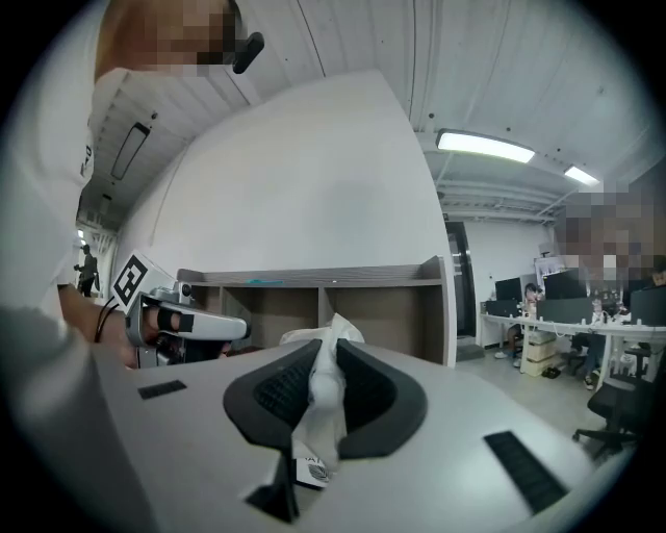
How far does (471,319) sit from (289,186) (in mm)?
4023

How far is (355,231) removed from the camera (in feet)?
1.580

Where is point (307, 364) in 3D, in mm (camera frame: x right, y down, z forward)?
(-17, 64, 89)

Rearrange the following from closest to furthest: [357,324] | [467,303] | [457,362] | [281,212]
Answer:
[357,324], [281,212], [457,362], [467,303]

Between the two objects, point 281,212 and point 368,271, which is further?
point 281,212

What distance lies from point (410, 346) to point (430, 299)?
0.149 m

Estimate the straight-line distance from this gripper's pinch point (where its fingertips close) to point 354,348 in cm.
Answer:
2.2

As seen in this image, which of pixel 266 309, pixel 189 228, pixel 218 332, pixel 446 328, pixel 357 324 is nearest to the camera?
pixel 218 332

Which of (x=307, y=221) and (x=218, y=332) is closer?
(x=218, y=332)

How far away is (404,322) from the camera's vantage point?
1.318 ft

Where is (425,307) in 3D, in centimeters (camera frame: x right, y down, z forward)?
(24.3, 11.8, 38.2)

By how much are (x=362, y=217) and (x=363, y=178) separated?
15.8 cm

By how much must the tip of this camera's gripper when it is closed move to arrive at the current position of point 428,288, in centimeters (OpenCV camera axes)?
(24.2, 1.0, 25.3)

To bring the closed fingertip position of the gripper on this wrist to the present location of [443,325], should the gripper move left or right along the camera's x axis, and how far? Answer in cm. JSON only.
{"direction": "right", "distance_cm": 22.4}

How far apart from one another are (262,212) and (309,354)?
613 mm

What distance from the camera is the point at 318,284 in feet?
1.110

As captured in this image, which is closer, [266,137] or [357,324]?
[357,324]

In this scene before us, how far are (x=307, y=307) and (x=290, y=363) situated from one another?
408 millimetres

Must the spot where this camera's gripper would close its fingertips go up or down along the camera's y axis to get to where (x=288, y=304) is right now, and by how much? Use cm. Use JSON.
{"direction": "down", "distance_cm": 7.6}

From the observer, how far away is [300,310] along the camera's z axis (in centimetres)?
46.8

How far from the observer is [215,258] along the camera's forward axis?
1.947 feet

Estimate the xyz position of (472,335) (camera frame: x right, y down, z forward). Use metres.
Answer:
(2.896, 1.506, 2.491)

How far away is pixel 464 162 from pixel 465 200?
3.919 feet

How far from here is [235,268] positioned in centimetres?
55.7

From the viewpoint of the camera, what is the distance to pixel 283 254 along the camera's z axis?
51.9 cm

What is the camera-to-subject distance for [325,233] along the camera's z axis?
19.73 inches

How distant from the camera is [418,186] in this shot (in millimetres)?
468
